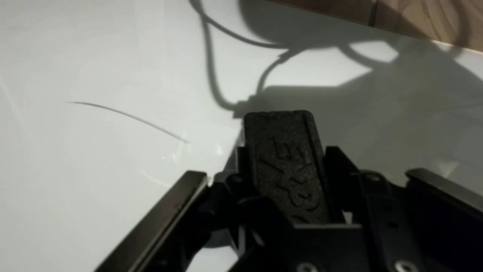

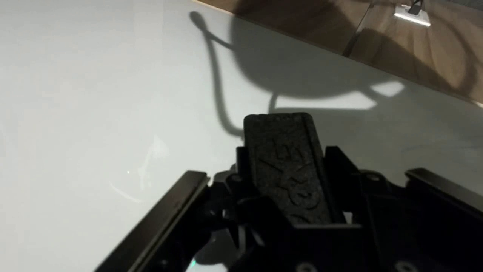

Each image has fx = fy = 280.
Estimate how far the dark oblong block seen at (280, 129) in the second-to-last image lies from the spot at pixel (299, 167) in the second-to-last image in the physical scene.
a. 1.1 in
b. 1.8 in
a. 1.1 in
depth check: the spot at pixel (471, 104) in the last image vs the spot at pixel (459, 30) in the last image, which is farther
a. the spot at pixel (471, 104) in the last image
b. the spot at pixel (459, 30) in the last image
b. the spot at pixel (459, 30) in the last image
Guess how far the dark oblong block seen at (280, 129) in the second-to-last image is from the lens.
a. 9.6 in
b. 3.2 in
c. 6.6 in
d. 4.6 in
c. 6.6 in
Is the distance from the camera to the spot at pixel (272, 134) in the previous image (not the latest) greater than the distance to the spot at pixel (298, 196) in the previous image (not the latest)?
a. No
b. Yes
b. Yes
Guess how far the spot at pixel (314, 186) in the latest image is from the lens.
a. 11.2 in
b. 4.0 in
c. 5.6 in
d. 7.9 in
c. 5.6 in
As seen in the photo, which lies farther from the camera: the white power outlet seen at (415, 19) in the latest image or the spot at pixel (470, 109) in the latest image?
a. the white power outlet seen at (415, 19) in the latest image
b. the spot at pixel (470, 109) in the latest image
a. the white power outlet seen at (415, 19) in the latest image
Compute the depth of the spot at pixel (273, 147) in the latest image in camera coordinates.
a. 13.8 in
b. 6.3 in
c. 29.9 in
b. 6.3 in
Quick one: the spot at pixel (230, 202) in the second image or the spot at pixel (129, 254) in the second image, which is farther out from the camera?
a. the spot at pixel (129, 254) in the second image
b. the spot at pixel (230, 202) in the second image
b. the spot at pixel (230, 202) in the second image
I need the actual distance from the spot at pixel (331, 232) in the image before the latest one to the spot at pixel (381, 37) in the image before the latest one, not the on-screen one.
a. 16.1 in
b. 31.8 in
a. 16.1 in
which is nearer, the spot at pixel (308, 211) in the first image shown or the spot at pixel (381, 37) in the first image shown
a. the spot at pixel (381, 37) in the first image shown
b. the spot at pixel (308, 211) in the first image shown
b. the spot at pixel (308, 211) in the first image shown
